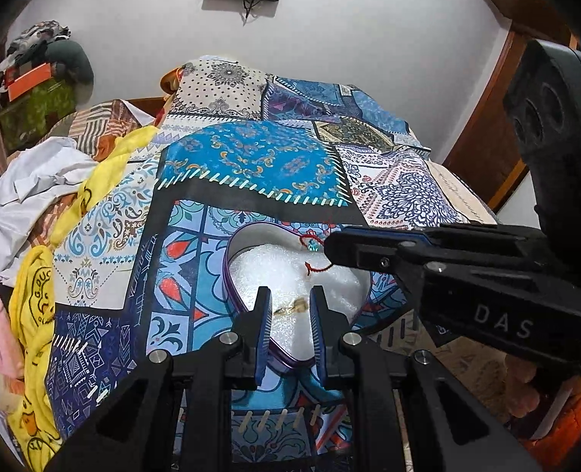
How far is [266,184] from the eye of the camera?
0.814 ft

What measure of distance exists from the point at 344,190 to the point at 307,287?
0.556ft

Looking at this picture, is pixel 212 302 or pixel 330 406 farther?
pixel 212 302

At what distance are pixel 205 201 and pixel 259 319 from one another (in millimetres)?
139

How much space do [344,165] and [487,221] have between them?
284 mm

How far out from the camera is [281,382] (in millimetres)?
122

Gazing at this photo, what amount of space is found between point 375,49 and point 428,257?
5.515ft

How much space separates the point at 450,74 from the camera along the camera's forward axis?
123.4 cm

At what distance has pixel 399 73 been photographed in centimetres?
125.6

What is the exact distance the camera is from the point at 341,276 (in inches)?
6.08

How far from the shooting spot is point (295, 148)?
29.8cm

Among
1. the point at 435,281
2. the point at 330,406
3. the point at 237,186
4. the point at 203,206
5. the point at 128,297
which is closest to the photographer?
the point at 435,281

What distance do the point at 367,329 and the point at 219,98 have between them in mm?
536

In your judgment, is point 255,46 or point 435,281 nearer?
point 435,281

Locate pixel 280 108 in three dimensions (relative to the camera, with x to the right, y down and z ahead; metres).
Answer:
(-0.028, -0.341, 0.565)

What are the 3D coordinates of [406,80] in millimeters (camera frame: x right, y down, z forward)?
(854, -1146, 1300)

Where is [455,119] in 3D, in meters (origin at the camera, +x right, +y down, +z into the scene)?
(1.543, -1.093, 1.597)

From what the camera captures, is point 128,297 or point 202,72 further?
point 202,72

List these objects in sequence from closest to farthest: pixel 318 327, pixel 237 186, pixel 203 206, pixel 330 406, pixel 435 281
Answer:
pixel 435 281, pixel 318 327, pixel 330 406, pixel 203 206, pixel 237 186

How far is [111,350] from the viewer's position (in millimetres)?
121

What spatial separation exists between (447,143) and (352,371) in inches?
99.33

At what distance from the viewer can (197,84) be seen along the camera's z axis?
0.446 m

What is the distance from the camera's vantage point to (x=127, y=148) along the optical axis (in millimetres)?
337
